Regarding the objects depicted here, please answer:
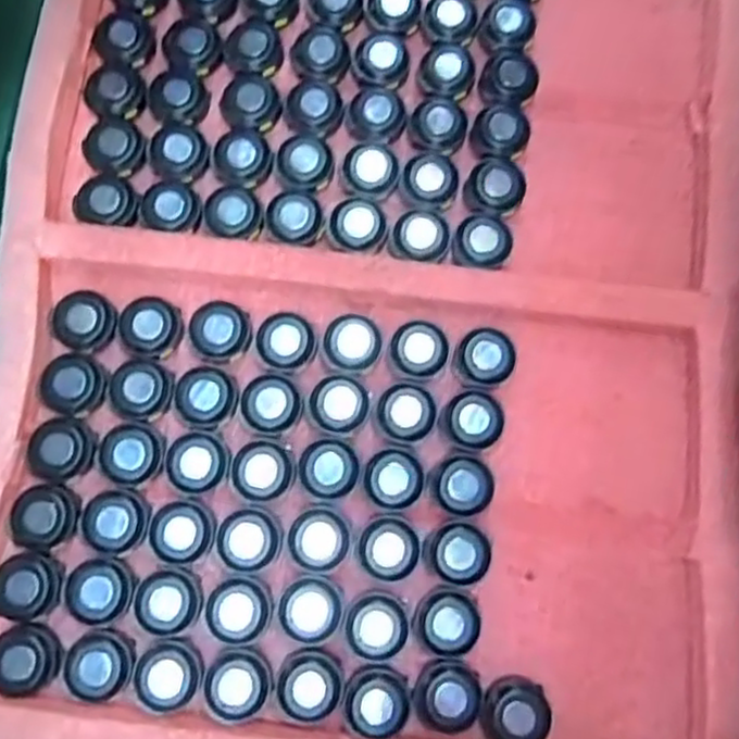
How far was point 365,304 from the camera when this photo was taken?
379 mm

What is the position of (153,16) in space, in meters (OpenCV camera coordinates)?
(-0.116, -0.190, 0.402)

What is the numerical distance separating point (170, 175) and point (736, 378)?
0.29 m

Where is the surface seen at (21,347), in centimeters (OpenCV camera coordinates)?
(-16.3, -1.1, 35.5)

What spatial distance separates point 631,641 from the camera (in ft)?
1.16

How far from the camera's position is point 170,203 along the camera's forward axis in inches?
14.71

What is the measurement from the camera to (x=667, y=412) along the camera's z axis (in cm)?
37.4

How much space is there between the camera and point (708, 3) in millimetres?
408

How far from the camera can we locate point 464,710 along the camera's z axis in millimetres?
340

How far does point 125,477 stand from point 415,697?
0.16 m

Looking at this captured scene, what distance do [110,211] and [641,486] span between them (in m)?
0.29

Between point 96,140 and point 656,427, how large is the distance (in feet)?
1.02

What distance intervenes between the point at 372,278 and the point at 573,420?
0.392 ft

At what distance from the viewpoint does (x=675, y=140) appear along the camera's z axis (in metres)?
0.40

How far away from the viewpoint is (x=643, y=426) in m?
0.37

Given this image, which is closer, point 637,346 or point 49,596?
point 49,596

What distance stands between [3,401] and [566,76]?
12.86 inches

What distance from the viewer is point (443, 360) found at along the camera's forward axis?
1.198 ft

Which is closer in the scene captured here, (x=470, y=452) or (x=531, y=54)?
(x=470, y=452)

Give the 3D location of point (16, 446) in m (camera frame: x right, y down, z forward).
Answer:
(-0.161, 0.035, 0.350)

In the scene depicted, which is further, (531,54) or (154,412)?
(531,54)
